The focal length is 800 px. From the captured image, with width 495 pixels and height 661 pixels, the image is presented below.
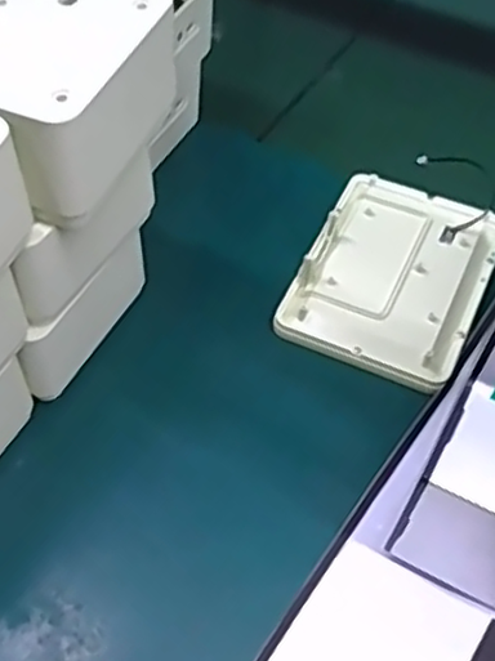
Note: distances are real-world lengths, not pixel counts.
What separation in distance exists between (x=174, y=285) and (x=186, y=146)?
13.8cm

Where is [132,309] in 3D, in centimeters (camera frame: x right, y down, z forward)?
(-6.8, -1.2, 46.4)

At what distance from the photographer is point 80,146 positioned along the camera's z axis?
320 mm

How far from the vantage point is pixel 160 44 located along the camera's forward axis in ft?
1.164

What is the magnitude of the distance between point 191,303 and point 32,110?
0.176m

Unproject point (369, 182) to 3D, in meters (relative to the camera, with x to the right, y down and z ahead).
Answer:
(0.074, -0.092, 0.517)

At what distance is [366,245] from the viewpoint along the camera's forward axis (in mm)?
483

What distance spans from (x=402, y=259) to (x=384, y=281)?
0.066 feet

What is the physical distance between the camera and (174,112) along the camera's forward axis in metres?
0.531

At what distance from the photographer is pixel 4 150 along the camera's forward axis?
296 mm

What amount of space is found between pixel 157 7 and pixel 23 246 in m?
0.121

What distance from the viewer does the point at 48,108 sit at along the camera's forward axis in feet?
1.000

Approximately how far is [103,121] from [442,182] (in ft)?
0.872

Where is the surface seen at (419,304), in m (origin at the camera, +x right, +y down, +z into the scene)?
(0.094, -0.014, 0.458)

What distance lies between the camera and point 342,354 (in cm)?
44.4

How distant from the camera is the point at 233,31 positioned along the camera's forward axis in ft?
2.947

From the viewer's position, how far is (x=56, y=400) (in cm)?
42.2

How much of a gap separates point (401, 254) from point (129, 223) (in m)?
0.164
